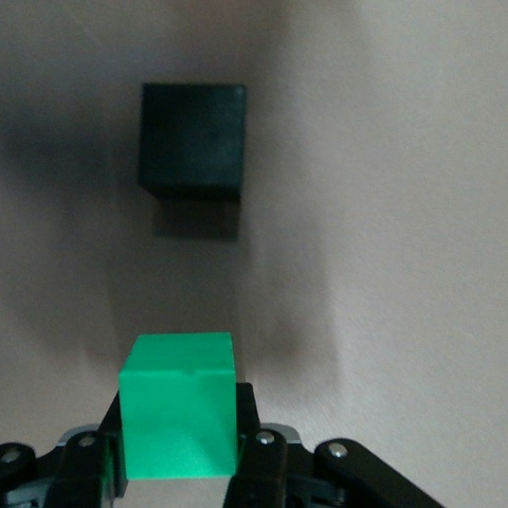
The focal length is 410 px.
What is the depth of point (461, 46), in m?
0.17
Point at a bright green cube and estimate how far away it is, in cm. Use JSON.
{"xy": [179, 376], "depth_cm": 12.4}
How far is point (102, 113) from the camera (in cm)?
17.5
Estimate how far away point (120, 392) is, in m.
0.12
